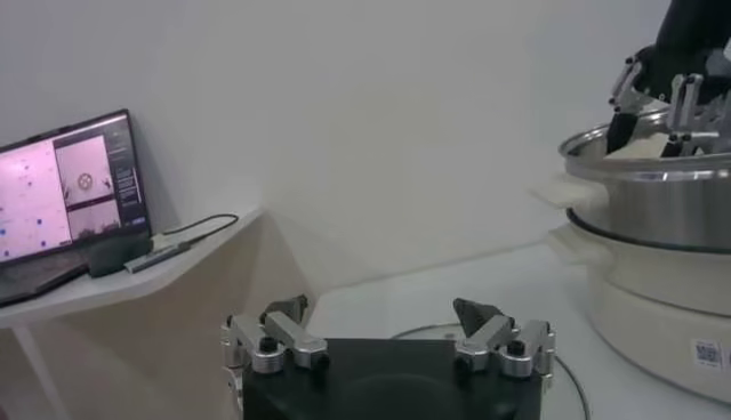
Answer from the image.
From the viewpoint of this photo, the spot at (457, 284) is 63.3 cm away.
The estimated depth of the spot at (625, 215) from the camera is 31.7 cm.
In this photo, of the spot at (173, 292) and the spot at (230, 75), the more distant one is the spot at (173, 292).
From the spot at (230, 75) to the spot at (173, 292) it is 46.9 cm.
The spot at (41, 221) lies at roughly 73.4 cm from the camera.
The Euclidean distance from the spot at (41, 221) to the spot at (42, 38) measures 35.1 cm.
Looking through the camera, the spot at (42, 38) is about 70.6 cm away.
